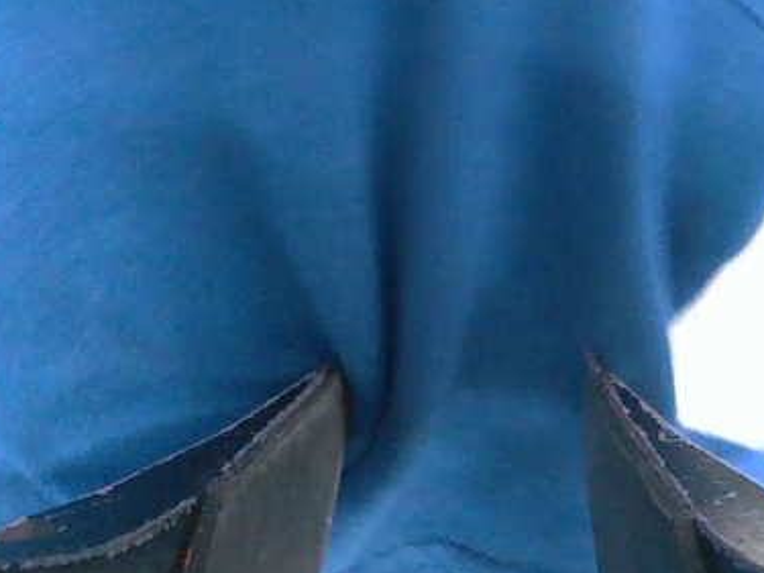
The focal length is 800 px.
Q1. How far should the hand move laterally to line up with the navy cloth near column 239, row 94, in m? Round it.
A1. Left 0.03 meters.

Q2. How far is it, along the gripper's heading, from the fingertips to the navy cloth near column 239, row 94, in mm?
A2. 17 millimeters.

